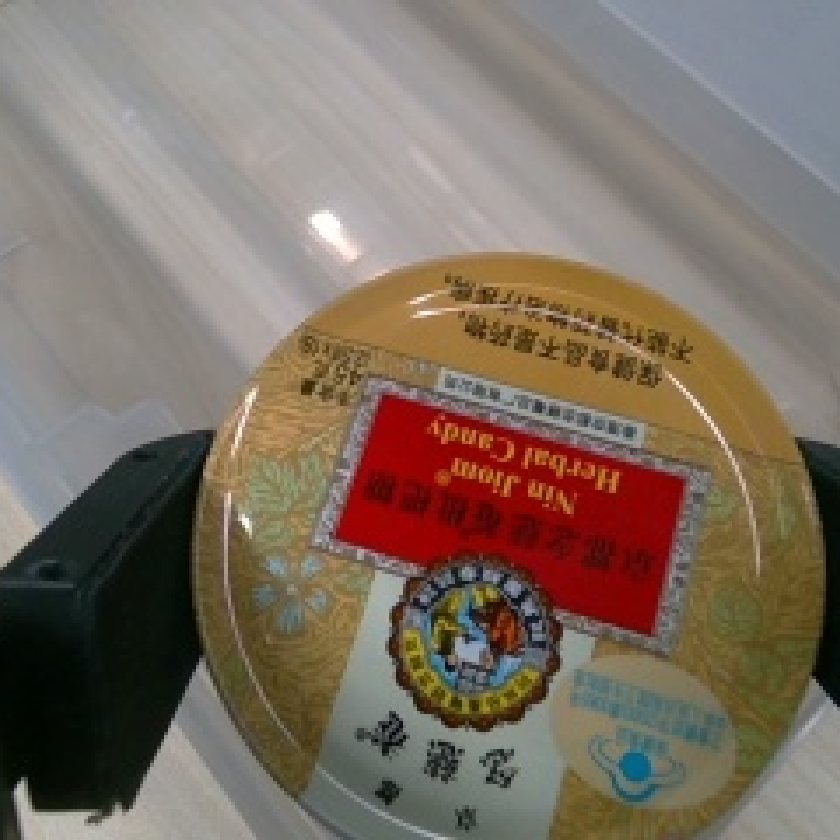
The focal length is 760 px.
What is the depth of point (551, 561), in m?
0.08
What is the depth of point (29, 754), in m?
0.07
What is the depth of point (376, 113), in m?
0.26
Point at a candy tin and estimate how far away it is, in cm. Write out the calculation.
Pixel: (512, 551)
Edges: (197, 545), (820, 545)
Span in the image = 820 - 197 = 623 px
True span: about 6.5 cm
Distance from the camera = focal length * true span / span in the image = 760 * 6.5 / 623 = 7.9 cm
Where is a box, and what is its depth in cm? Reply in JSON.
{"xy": [68, 187], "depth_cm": 25.0}
